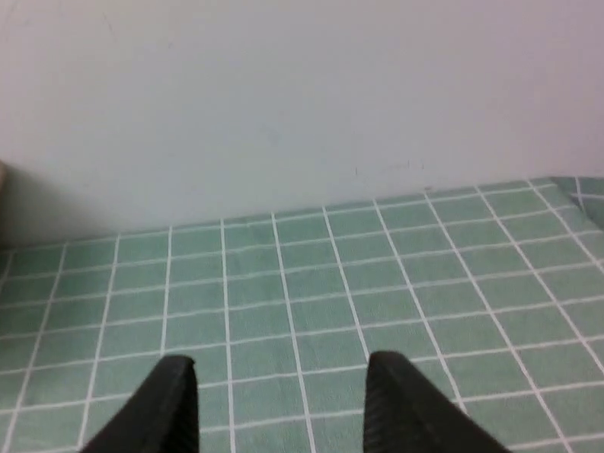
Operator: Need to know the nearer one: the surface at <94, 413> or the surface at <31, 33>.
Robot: the surface at <94, 413>
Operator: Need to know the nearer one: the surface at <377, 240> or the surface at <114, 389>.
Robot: the surface at <114, 389>
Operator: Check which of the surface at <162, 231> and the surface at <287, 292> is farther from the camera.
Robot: the surface at <162, 231>
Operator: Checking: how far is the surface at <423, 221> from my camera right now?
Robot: 0.606 m
